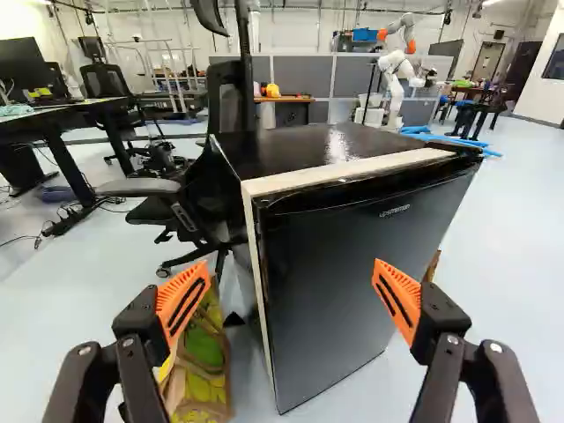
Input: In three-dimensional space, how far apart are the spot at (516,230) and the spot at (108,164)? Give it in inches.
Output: 172.2
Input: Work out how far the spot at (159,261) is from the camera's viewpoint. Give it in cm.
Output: 128.5
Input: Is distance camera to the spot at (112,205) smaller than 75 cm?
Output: no
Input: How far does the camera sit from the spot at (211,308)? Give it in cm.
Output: 78.6
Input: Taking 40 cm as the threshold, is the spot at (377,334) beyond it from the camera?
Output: yes
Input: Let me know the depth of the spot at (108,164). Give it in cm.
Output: 277.4
